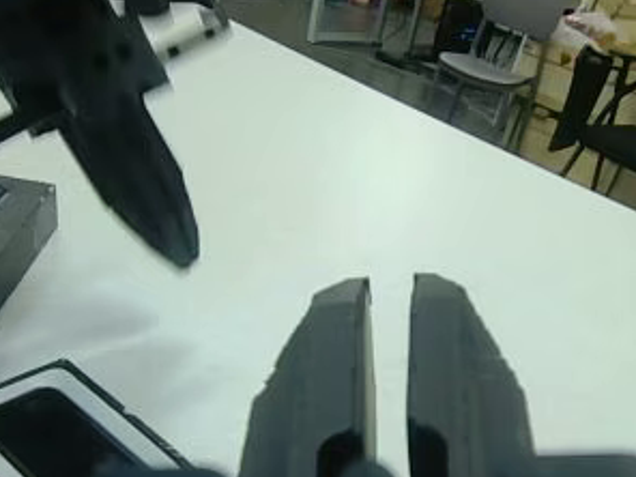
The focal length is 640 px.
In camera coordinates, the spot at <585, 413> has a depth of 31.3 cm.
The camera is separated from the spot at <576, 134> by 248.4 cm.
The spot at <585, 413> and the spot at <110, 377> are 23.2 cm apart.
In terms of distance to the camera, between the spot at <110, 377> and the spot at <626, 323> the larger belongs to the spot at <626, 323>.
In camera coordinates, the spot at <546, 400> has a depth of 31.6 cm.
